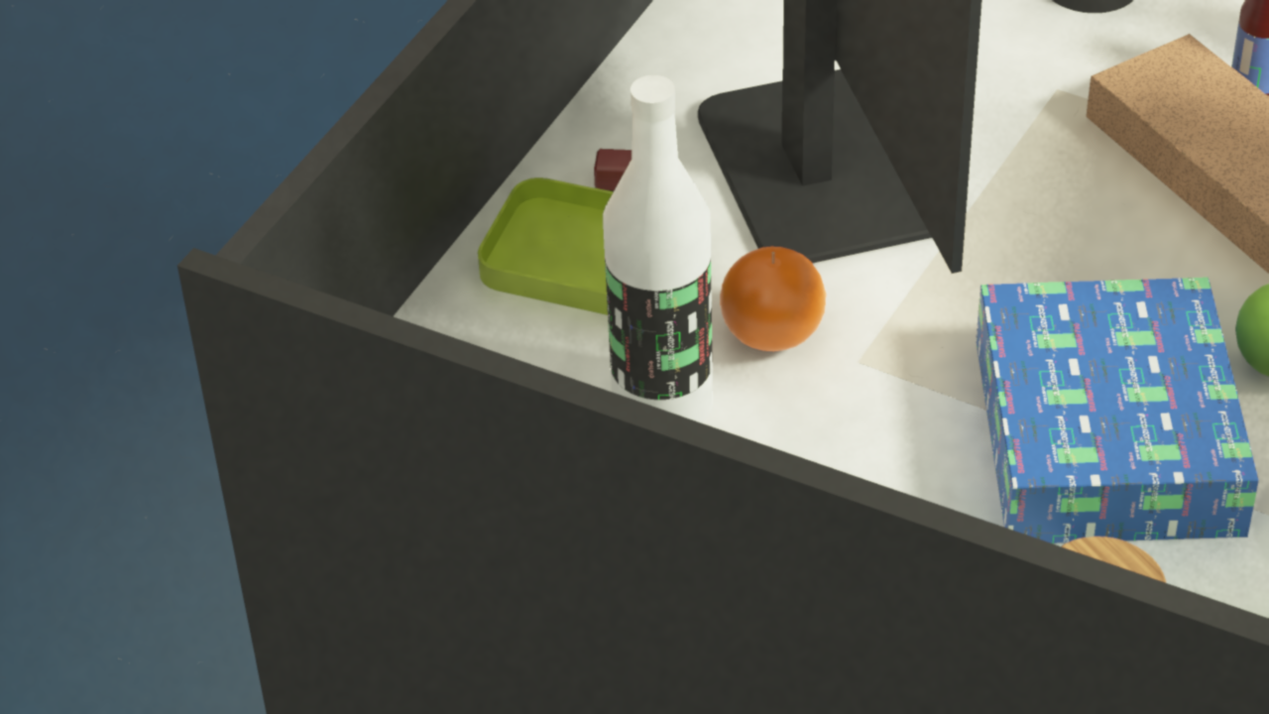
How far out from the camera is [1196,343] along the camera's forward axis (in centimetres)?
198.7

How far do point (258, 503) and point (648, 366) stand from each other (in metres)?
0.30

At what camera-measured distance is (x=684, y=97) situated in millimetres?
2305

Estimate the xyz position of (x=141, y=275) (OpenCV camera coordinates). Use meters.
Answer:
(-0.623, -0.103, 3.423)

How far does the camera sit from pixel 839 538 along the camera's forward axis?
5.568 feet

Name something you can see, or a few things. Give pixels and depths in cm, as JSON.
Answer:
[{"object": "monitor", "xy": [838, 159], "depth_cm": 222.6}, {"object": "box", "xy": [1113, 411], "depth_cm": 194.0}]

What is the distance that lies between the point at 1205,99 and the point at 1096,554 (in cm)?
60.1

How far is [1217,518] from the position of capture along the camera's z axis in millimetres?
1915

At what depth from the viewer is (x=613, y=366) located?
2.00 metres

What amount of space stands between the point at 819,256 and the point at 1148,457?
1.163ft

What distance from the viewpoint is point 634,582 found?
1.83 metres

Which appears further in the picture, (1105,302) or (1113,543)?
(1105,302)

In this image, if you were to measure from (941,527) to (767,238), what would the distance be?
1.812 ft

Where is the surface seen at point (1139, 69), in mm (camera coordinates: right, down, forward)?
(418, -237, 2242)

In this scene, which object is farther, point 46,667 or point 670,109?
point 46,667

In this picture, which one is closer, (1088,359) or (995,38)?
(1088,359)

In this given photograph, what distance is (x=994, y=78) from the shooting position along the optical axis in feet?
7.58

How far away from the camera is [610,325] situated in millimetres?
1974
